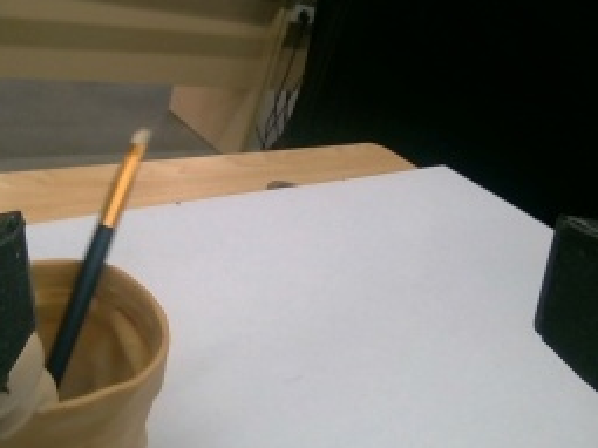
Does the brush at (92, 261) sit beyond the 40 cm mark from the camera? No
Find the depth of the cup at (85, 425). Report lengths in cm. 13.7 cm
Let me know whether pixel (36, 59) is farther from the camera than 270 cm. No
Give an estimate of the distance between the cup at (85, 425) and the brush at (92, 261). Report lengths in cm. 5.8 cm
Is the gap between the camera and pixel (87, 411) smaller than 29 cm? Yes
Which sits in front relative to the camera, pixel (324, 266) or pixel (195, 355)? Pixel (195, 355)
